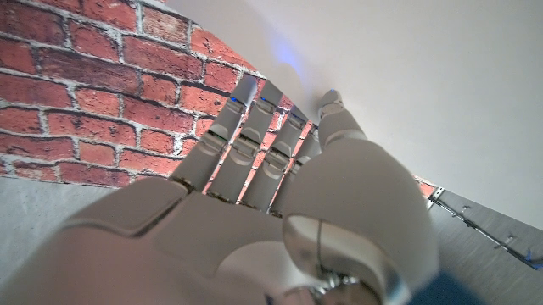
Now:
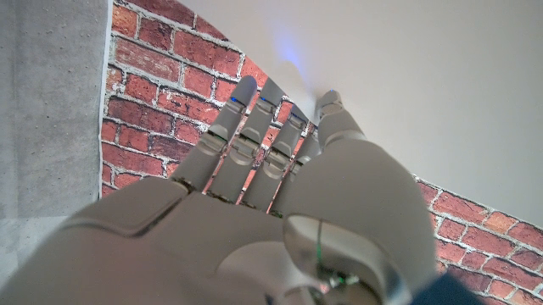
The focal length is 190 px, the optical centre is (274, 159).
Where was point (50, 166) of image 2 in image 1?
out of view
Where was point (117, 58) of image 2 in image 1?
out of view
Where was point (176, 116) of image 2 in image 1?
[65, 16]
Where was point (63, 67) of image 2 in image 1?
out of view
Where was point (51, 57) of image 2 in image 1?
out of view
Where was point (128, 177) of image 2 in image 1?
[18, 113]
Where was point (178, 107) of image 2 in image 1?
[65, 0]
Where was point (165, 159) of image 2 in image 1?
[70, 84]
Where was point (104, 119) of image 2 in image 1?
out of view
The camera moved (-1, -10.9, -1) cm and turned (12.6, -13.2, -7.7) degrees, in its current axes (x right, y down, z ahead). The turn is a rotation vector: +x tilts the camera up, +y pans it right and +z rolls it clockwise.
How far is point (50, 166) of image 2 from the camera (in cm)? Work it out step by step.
Same point in image 1: out of view, so can't triangulate
Estimated depth ≈ 47.7 cm
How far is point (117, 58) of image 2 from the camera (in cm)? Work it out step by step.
Same point in image 1: out of view, so can't triangulate
Estimated depth ≈ 51.2 cm
